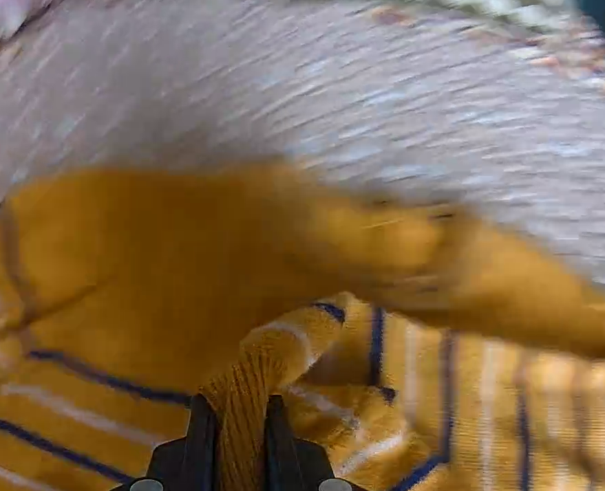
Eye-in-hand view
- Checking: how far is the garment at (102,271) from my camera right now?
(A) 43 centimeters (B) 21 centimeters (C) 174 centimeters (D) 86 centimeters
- (B)
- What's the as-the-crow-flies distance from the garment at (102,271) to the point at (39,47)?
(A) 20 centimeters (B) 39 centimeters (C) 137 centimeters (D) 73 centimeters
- (B)
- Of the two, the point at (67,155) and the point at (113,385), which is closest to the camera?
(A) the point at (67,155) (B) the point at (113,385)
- (B)
